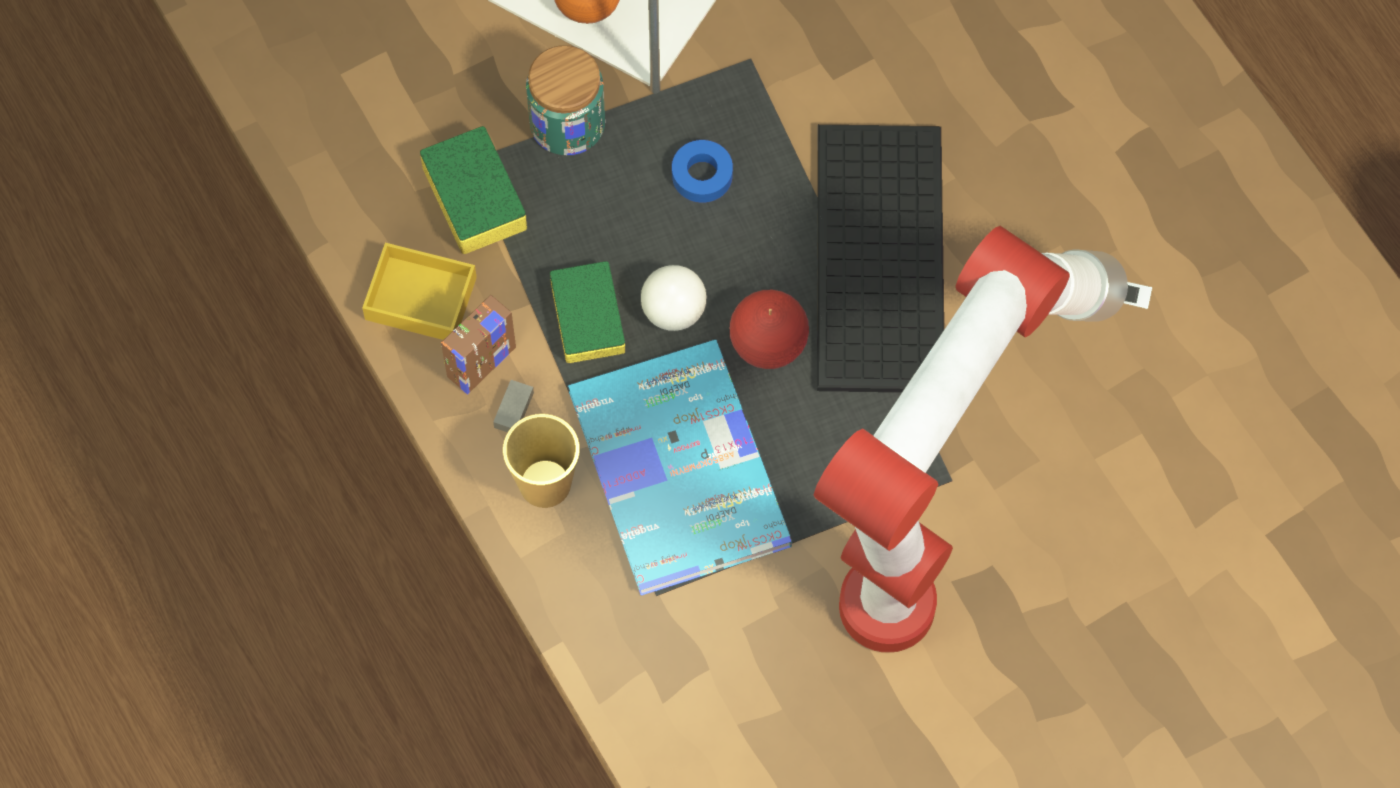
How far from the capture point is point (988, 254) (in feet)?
9.280

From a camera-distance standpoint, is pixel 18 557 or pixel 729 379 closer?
pixel 729 379

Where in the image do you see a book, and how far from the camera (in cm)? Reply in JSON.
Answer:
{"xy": [679, 467], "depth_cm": 309.1}

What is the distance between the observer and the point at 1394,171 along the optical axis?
162.11 inches

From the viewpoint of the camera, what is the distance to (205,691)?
3830mm

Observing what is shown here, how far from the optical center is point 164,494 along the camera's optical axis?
12.901ft

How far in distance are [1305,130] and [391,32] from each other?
1.415 metres

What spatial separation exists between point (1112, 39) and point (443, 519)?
44.13 inches

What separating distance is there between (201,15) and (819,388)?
78.9 cm

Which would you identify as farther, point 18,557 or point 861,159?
point 18,557

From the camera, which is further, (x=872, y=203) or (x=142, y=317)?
(x=142, y=317)

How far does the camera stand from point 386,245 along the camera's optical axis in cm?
317.4

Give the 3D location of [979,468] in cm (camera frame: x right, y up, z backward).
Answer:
(28.2, -7.5, -311.1)

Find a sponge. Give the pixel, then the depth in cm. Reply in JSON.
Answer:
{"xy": [587, 312], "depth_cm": 314.6}

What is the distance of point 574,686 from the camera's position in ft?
9.910

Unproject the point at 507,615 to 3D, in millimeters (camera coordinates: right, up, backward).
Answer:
(-241, -278, -3870)

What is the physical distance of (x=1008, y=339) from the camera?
279.0cm

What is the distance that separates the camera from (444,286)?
318.5cm

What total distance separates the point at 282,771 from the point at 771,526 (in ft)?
3.239
